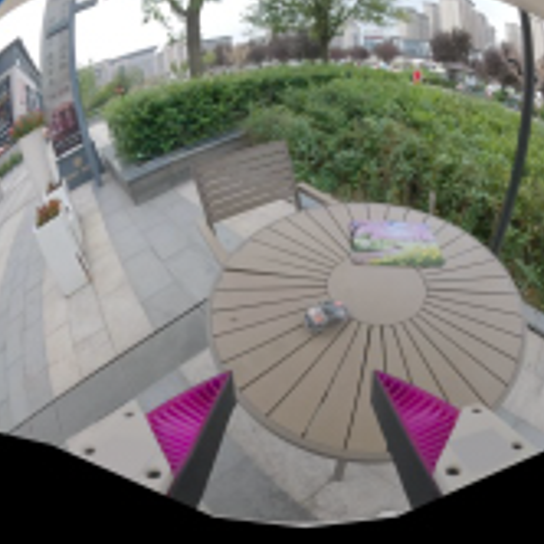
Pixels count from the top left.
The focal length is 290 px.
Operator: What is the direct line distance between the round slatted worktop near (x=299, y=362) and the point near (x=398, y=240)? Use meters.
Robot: Roughly 0.49 m.
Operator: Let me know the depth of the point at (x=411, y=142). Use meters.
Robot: Roughly 1.92 m.
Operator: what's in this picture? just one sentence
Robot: a gripper with magenta ribbed fingers is in front of a round slatted table that has a small dark grey object and a colourful flat rectangular item on it.
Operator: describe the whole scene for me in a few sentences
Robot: a round brownish table with radiating slats stands on a paved patio, with a matching slatted chair beside it and two small items on top. green hedges run behind it, with trees and tall buildings further back, and white planters with flowers stand on the left. two gripper fingers with magenta ribbed insides reach in from the bottom.
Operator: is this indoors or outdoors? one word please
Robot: outdoors
